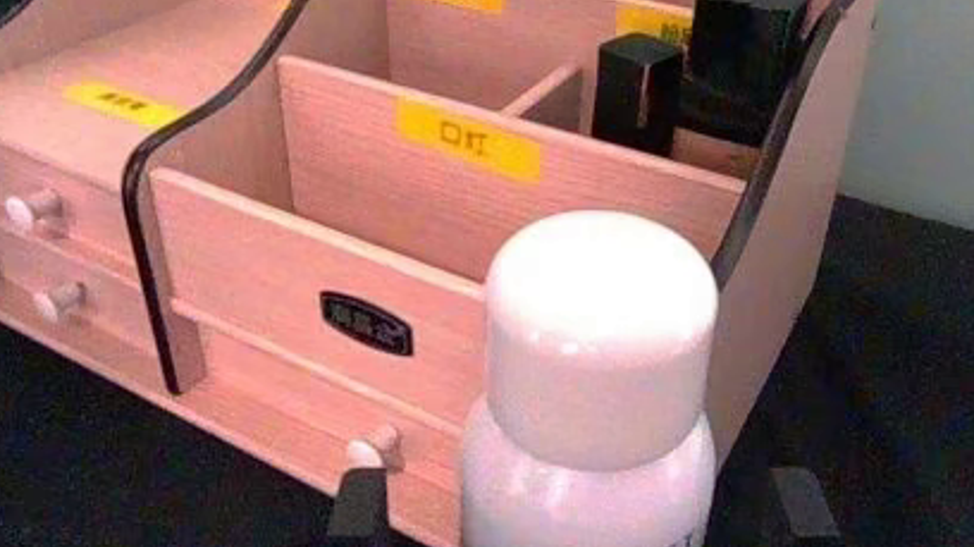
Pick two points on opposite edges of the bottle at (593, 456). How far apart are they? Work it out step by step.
Physical span ≈ 4.1 cm
Edge pixels: (464, 455), (715, 458)
Span in pixels = √((715 - 464)² + (458 - 455)²) = 251 px
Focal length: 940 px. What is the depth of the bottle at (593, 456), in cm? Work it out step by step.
Distance = focal length · physical span / span in pixels = 940 · 4.1 / 251 = 15.4 cm
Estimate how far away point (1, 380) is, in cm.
32.5
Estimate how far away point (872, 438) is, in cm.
31.2
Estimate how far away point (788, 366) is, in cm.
34.2
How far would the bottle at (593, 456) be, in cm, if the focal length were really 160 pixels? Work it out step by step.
Distance = focal length · physical span / span in pixels = 160 · 4.1 / 251 = 2.6 cm
